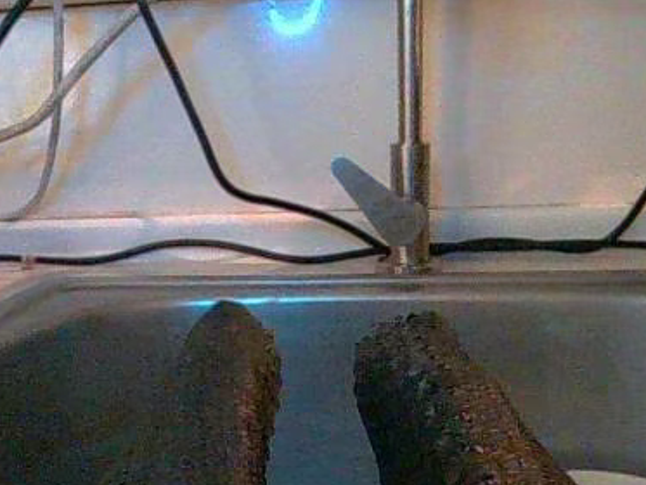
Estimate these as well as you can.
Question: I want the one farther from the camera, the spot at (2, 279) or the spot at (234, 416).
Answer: the spot at (2, 279)

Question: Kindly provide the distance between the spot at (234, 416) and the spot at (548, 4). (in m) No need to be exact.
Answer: about 0.50 m

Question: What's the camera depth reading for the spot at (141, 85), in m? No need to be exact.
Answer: about 0.52 m

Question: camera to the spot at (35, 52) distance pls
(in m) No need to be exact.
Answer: about 0.52 m

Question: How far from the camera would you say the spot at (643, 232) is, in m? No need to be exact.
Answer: about 0.52 m

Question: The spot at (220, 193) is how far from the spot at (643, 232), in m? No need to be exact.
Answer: about 0.32 m

